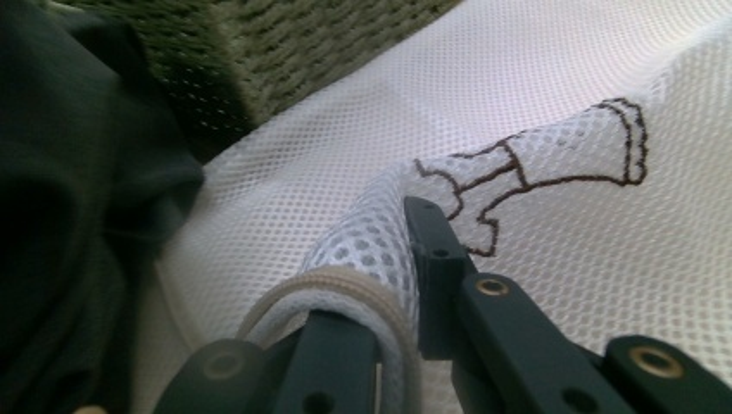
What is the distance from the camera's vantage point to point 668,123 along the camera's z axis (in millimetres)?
177

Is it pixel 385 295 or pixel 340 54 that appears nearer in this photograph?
pixel 385 295

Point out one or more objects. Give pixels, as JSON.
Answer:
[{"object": "pale cord", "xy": [346, 288]}]

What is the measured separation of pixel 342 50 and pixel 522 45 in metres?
0.11

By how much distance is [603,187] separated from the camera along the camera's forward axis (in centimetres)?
17.2

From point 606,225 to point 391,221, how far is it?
12.4 cm

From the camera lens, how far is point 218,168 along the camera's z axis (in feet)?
0.63

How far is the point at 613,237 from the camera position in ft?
0.52

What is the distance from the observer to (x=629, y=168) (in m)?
0.17

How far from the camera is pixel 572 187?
0.17 meters

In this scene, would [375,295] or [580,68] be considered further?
[580,68]

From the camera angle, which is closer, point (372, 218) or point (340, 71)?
point (372, 218)

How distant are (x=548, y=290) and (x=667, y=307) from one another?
0.120ft

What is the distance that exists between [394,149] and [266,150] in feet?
0.23

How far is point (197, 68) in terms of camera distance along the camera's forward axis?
202 millimetres

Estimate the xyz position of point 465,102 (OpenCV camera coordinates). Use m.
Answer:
(0.060, -0.062, 0.225)

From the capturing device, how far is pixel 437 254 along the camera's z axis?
0.08m

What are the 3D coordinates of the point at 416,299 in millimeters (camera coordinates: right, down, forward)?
(11, 20, 81)
